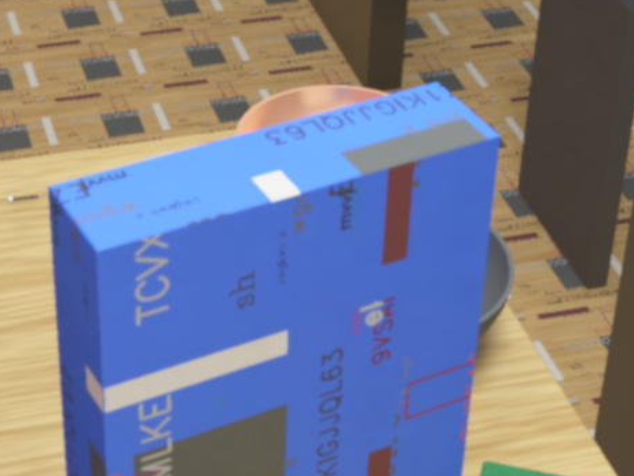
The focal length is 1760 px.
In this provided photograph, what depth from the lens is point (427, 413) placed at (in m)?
0.870

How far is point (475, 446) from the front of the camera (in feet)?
3.442

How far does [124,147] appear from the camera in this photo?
51.08 inches

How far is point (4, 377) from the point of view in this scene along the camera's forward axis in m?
1.083

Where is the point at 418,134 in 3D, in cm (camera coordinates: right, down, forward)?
(4.5, -4.6, 78.8)

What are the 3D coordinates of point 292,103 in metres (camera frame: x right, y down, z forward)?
(-0.018, -0.099, 1.301)

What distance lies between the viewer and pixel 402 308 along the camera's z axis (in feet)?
2.690

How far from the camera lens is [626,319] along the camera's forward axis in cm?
154.9

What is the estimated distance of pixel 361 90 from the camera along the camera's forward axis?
1305 millimetres

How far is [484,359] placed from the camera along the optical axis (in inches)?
43.87

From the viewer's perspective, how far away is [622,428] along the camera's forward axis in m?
1.592

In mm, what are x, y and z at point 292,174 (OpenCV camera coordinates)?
(-11, -28, 759)
